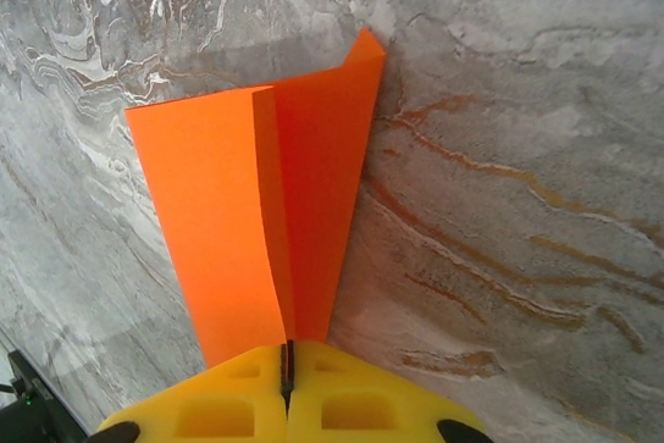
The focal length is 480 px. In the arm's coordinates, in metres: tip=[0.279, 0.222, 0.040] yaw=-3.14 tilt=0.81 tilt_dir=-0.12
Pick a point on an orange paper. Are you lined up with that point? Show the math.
Orange paper: at (298, 139)
Spot straight below the gripper: (375, 308)
Offset right in the image ~ -0.012 m
Offset up in the image ~ 0.041 m
Image right, in the arm's axes = (cos(yaw), sin(yaw)) = (cos(-3.14), sin(-3.14)) = (-1.000, -0.002)
Image up, in the arm's axes = (-sin(yaw), cos(yaw)) = (0.002, -1.000)
Move = offset right * image right + offset up * image up = -0.012 * (-1.000, -0.002) + 0.041 * (0.002, -1.000) = (0.012, -0.041) m
Goal = tip + move = (0.279, 0.222) + (0.012, -0.041) = (0.291, 0.181) m
Distance to move = sqrt(0.012**2 + (-0.041)**2) = 0.043 m
Lined up (within 0.02 m)? 0.043 >= 0.02, so no
